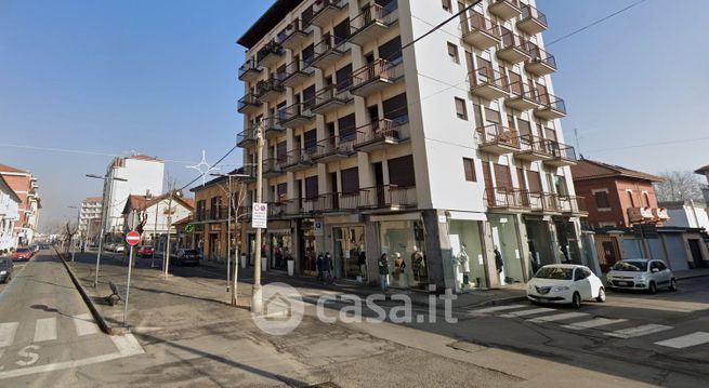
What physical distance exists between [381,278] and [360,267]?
9.05 ft

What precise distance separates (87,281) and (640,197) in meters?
46.3

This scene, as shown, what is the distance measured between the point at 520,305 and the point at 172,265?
1198 inches

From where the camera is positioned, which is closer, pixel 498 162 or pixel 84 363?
pixel 84 363

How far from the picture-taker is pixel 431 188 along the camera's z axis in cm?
1630

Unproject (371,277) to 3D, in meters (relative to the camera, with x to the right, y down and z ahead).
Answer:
(0.95, 4.58, 18.16)

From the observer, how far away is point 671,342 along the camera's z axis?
793 cm

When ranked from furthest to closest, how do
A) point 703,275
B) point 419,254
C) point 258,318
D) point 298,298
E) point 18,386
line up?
point 703,275
point 419,254
point 298,298
point 258,318
point 18,386

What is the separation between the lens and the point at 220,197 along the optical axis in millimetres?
34562

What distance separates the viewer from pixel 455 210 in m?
17.1

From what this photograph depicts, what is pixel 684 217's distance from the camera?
1417 inches

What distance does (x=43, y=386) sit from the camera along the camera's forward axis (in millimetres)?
5496

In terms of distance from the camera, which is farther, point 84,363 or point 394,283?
point 394,283

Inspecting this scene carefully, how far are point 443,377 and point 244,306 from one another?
8.30 metres

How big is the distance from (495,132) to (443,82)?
481 cm

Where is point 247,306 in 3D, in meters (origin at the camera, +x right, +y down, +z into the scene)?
(-3.85, 4.04, 11.86)

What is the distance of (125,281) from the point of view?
19.1 m

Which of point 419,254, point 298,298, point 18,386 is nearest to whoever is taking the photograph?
point 18,386

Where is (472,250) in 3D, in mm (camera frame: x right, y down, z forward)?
(6508, 3105, 18219)

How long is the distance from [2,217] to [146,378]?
53.4 m

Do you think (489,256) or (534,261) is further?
(534,261)

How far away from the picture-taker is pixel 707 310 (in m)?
11.8

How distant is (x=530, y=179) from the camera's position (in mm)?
22656
